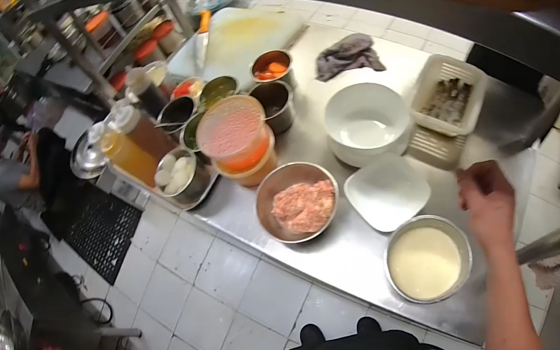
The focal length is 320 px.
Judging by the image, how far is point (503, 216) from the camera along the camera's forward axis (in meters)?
0.321

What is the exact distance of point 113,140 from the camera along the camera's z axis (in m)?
0.657

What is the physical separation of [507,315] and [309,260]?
1.369 feet

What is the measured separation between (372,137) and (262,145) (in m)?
0.249

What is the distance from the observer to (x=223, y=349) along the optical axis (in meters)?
1.307

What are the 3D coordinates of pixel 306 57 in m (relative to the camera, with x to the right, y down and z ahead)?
(0.059, -0.335, 0.856)

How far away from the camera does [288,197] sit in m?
0.656

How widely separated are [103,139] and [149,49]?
952mm

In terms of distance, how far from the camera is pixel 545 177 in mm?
1188

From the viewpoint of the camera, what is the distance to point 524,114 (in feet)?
2.112

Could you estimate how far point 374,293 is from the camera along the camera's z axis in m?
0.582

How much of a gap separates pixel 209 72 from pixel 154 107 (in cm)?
19.0

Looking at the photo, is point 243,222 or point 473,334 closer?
point 473,334

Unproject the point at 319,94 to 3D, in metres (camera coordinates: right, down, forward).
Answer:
(0.098, -0.216, 0.823)

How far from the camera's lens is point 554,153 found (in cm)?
113.5

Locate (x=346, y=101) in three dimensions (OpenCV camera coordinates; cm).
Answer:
(14.7, -17.2, 69.9)

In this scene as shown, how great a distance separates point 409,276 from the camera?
0.510 metres

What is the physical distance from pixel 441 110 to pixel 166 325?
59.92 inches

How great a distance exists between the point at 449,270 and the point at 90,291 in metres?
1.834
